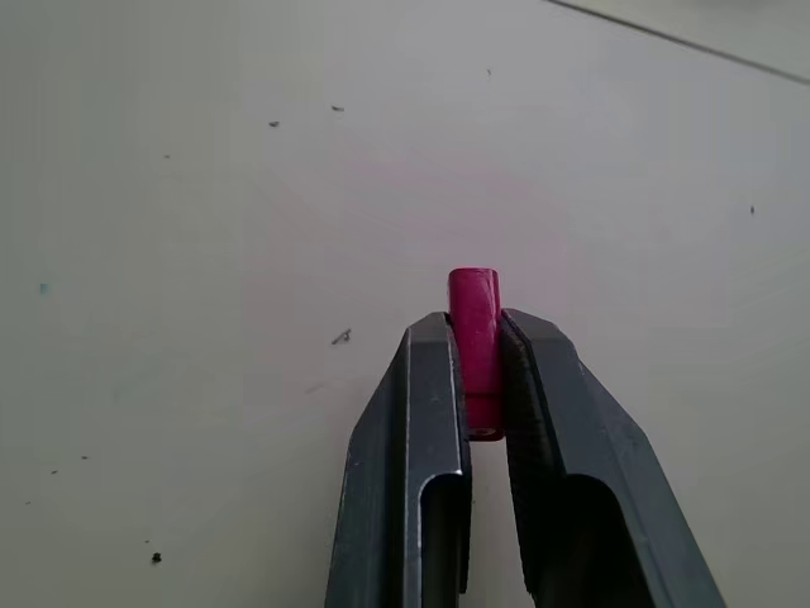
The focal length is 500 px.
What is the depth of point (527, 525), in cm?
7.1
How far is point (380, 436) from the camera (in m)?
0.07
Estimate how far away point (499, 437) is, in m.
0.09
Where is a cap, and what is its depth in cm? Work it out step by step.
Location: (475, 329)
Edge pixels: (473, 267), (480, 439)
Apparent size = √((480 - 473)² + (439 - 267)²) = 172 px
True size ≈ 3.3 cm
Depth = focal length × true size / apparent size = 500 × 3.3 / 172 = 9.6 cm
